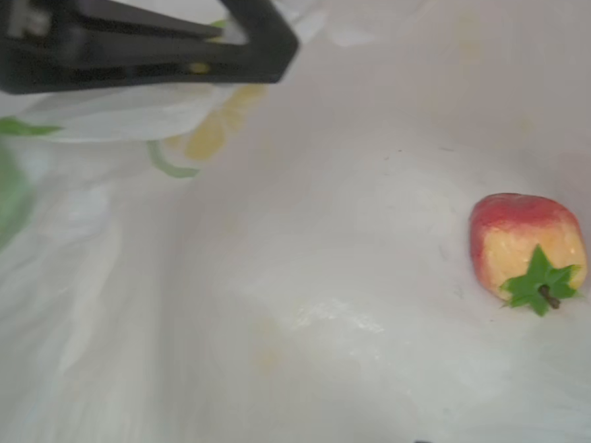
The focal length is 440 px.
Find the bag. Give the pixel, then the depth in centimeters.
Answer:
(299,324), 25.7 centimeters

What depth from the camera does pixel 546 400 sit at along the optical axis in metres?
0.228

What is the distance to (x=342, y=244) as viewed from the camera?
0.949ft

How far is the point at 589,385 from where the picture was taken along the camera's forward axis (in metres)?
0.232

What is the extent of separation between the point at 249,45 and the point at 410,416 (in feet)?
0.601

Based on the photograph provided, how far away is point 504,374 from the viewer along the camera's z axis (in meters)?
0.237

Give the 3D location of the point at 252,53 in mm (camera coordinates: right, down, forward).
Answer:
(-12, -45, 125)

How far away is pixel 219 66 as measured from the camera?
12.5 cm

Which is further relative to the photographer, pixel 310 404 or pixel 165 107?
pixel 310 404

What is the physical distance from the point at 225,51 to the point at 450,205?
0.223 meters

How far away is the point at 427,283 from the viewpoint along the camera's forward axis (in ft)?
0.884

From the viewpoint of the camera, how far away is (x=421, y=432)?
0.220m

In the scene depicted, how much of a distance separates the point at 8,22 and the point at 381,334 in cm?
21.8

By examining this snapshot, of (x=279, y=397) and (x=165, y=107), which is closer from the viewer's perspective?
(x=165, y=107)

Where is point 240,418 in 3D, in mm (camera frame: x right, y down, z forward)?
(-28, 93, 225)

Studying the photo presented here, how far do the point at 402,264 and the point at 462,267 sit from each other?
0.035 metres

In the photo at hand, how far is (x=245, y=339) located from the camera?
0.251m
